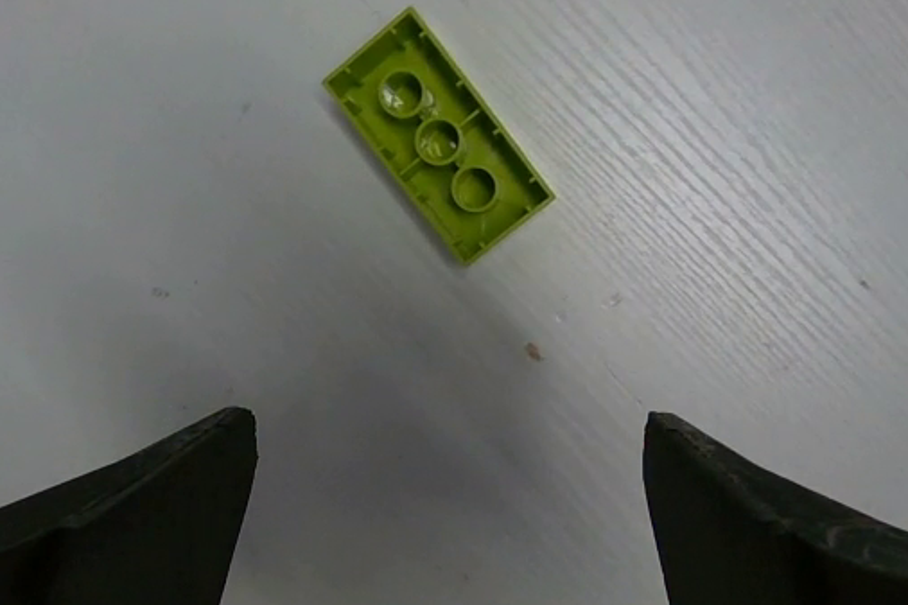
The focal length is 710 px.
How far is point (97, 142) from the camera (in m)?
0.218
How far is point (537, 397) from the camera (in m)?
0.223
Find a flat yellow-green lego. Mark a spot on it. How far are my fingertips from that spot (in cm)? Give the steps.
Where the fingertips would meet: pixel (445, 427), depth ~ 14.9 cm
Flat yellow-green lego: pixel (440, 135), depth ~ 20.0 cm
Ahead = object depth - fingertip depth = 20.0 - 14.9 = 5.1 cm
Right of the fingertips ~ -0.3 cm
Down from the fingertips ~ -7.7 cm
Distance = sqrt(ahead**2 + right**2 + down**2) = sqrt(5.1**2 + (-0.3)**2 + (-7.7)**2) = 9.2 cm
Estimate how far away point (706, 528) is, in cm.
10.8
